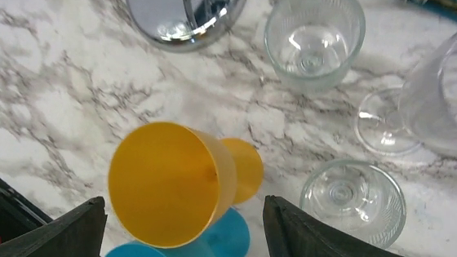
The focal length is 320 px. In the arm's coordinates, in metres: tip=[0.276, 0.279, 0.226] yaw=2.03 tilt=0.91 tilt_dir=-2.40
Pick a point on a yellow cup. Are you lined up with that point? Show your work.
Yellow cup: pixel (173, 177)
Spot straight below the gripper: (221, 190)
Offset right in the image: about -0.052 m
Offset up in the image: about 0.006 m
Image right, in the arm's axes = (cos(yaw), sin(yaw)) = (cos(2.03), sin(2.03)) = (-0.443, 0.896)
Image up, in the arm's axes = (-sin(yaw), cos(yaw)) = (-0.896, -0.443)
Move = offset right * image right + offset up * image up = -0.052 * (-0.443, 0.896) + 0.006 * (-0.896, -0.443) = (0.018, -0.049) m
Target = tip + move = (0.276, 0.279) + (0.018, -0.049) = (0.294, 0.230) m
Distance to move = sqrt(0.018^2 + (-0.049)^2) = 0.052 m
Lined up (within 0.02 m)? 0.052 >= 0.02, so no
